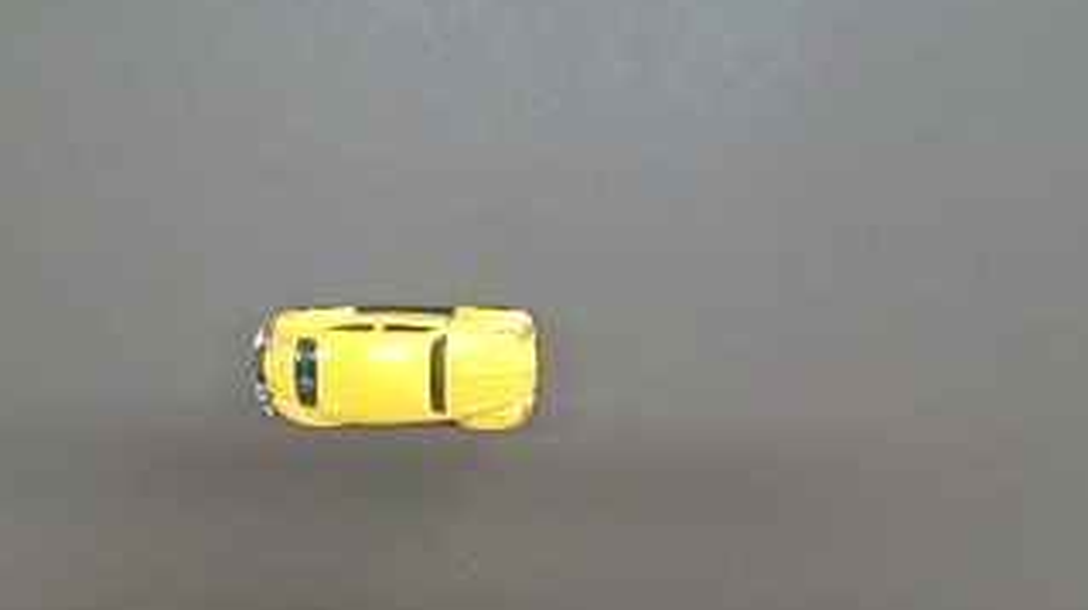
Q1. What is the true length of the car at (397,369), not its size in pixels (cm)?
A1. 10.8 cm

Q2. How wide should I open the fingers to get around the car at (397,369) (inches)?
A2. 1.8 in

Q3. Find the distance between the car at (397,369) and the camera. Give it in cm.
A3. 49.4 cm

